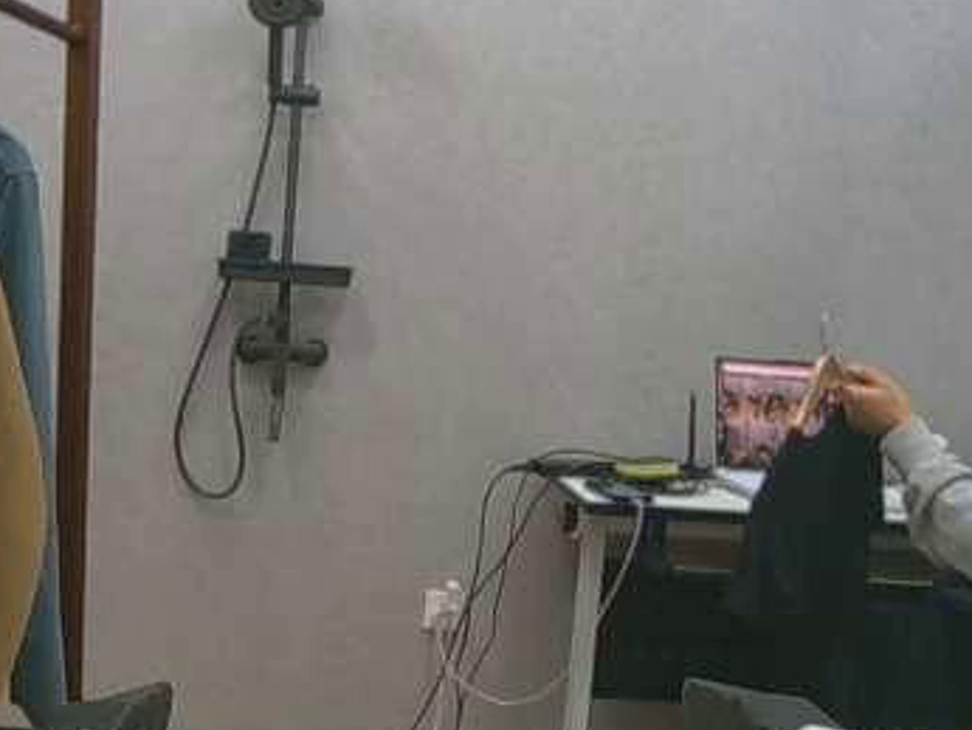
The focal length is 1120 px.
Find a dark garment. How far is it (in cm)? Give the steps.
Location: (804, 573)
Edges: (789, 621), (843, 420)
Span in the image = sqrt((843 - 789)^2 + (621 - 420)^2) = 208 px
True span ≈ 30.8 cm
Distance from the camera = focal length * true span / span in the image = 1120 * 30.8 / 208 = 165.8 cm
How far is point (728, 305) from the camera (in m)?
2.402
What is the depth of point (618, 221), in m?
2.371
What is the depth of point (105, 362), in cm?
237.2
